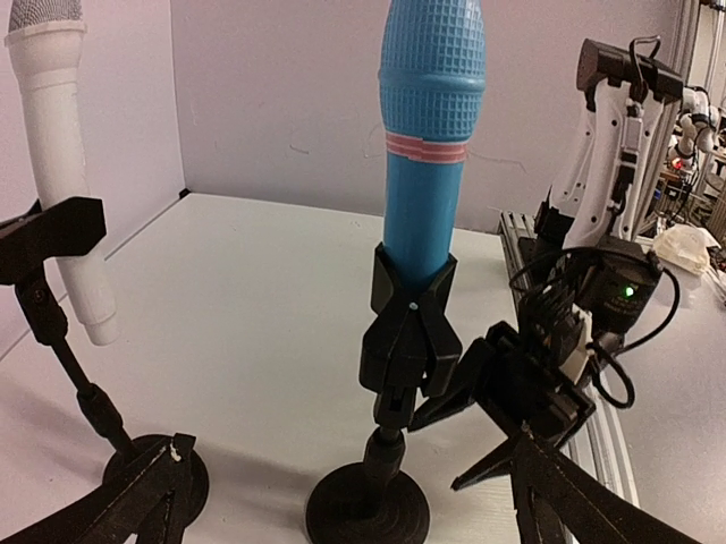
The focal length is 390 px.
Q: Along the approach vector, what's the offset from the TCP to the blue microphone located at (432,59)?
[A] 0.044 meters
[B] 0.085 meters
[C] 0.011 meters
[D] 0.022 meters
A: [B] 0.085 meters
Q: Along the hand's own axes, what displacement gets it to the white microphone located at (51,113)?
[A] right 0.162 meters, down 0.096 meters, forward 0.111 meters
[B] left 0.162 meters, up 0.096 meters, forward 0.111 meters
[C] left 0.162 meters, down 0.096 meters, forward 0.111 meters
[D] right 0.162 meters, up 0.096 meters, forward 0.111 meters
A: [B] left 0.162 meters, up 0.096 meters, forward 0.111 meters
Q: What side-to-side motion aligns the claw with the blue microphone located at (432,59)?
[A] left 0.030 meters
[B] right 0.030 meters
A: [B] right 0.030 meters
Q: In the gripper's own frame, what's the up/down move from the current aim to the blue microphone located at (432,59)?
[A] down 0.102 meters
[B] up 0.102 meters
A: [B] up 0.102 meters
